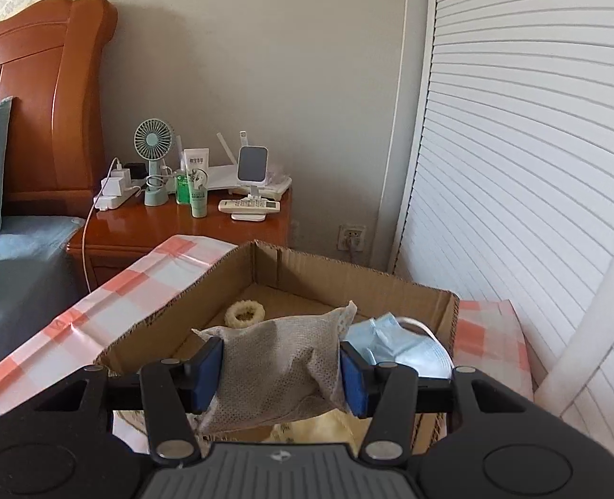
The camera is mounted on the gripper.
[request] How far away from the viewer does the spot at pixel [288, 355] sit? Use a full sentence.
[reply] The camera sees the spot at pixel [288, 355] at a depth of 12.9 centimetres.
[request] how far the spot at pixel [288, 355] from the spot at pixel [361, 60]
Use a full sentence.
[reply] A straight line from the spot at pixel [288, 355] to the spot at pixel [361, 60] would be 92.9 centimetres long.
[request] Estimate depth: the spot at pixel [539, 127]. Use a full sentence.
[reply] The distance between the lens and the spot at pixel [539, 127] is 40.2 centimetres.
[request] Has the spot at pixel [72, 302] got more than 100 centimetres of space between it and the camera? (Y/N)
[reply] N
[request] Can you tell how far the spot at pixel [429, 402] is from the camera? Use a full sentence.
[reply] The spot at pixel [429, 402] lies at roughly 8.7 centimetres from the camera.
